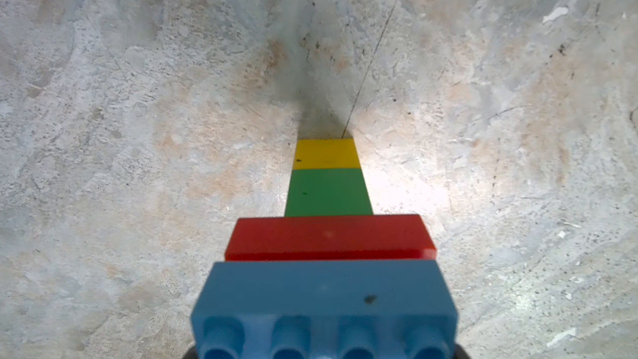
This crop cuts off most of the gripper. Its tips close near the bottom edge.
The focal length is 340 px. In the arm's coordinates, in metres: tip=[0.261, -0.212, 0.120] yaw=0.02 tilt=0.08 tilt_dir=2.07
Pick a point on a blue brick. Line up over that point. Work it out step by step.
Blue brick: at (324, 302)
Where the gripper would land: (326, 358)
Error right in the picture ~ -0.001 m
Error up in the picture ~ 0.023 m
Picture right, in the arm's axes = (cos(yaw), sin(yaw)) = (cos(0.02), sin(0.02)) = (1.000, 0.020)
Picture up, in the arm's axes = (-sin(yaw), cos(yaw)) = (-0.020, 1.000)
Move = error right * picture right + error up * picture up = -0.001 * (1.000, 0.020) + 0.023 * (-0.020, 1.000) = (-0.001, 0.023) m
Goal = tip + move = (0.261, -0.212) + (-0.001, 0.023) = (0.260, -0.189) m
Distance to move = sqrt((-0.001)**2 + 0.023**2) = 0.023 m
Already lined up (within 0.02 m)? 0.023 >= 0.02, so no
